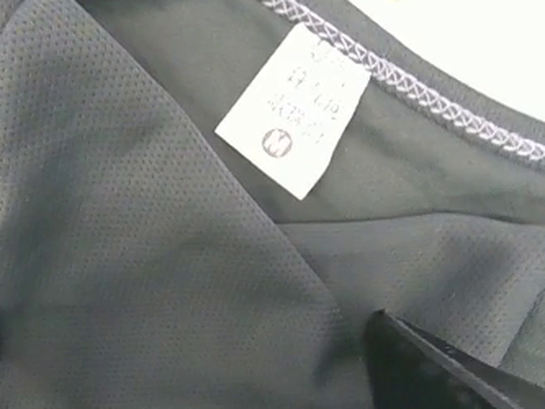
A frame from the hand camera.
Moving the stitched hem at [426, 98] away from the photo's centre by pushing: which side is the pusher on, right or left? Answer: left
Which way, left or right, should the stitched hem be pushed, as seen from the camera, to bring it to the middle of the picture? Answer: left
